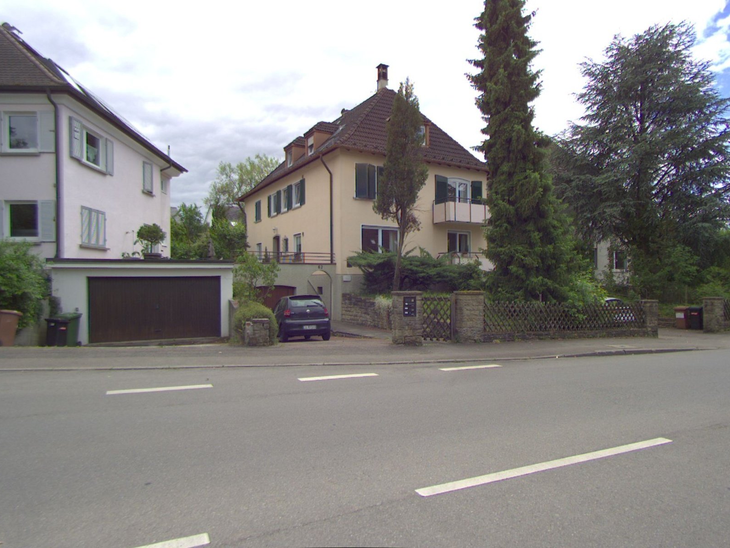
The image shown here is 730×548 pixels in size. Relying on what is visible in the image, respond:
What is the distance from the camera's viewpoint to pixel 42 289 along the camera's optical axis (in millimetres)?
13273

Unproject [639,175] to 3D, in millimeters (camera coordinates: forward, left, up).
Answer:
(22812, -13736, 4743)

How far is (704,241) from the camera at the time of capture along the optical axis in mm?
24556

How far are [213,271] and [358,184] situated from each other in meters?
8.43

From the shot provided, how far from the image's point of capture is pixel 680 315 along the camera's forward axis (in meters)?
19.4

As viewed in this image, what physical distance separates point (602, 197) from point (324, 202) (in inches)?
725

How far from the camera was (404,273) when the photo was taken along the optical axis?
846 inches

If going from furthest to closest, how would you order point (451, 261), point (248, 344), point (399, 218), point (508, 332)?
1. point (451, 261)
2. point (399, 218)
3. point (508, 332)
4. point (248, 344)

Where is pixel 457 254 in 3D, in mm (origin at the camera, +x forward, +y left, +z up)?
(22426, -4574, 916)

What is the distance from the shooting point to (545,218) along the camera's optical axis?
14.5 meters

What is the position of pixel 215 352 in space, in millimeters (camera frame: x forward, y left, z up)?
(9553, 3202, -1624)

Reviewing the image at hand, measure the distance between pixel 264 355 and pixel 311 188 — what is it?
49.1ft

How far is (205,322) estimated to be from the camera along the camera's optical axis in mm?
15855

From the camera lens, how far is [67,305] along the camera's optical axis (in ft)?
46.4

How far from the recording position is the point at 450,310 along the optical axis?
12.6 metres

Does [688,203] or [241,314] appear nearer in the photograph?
[241,314]

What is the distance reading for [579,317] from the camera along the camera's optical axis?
1418cm

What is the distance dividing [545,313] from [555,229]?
110 inches

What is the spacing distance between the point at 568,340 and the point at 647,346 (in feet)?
6.58

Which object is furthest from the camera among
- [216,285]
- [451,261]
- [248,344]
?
[451,261]

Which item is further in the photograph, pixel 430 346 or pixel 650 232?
pixel 650 232

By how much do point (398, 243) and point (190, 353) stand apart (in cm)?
1092

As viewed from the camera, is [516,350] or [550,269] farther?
[550,269]
